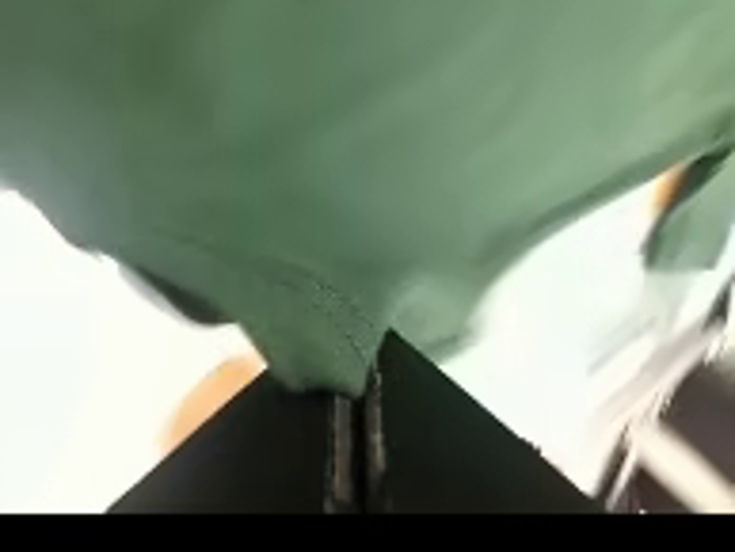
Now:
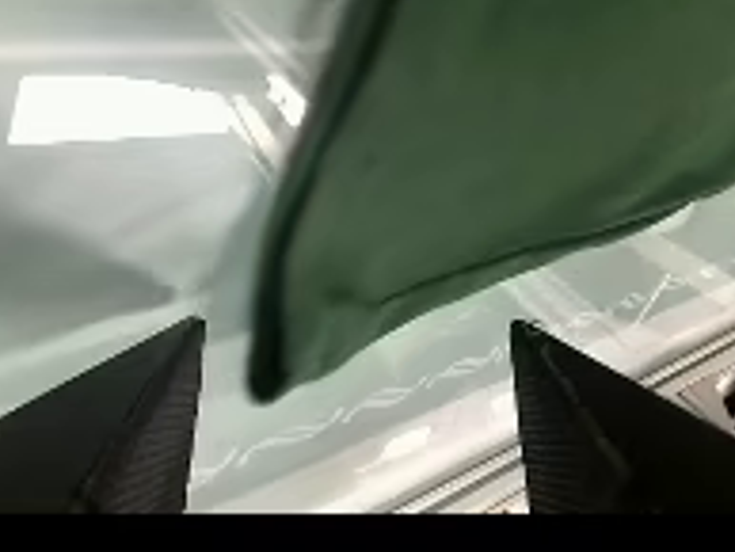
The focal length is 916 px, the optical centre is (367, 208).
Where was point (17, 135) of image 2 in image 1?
out of view
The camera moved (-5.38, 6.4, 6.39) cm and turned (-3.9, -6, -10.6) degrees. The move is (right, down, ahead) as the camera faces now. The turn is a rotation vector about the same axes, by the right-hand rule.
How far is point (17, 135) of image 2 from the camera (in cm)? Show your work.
Match in image 1: out of view, so can't triangulate
Depth ≈ 12.5 cm
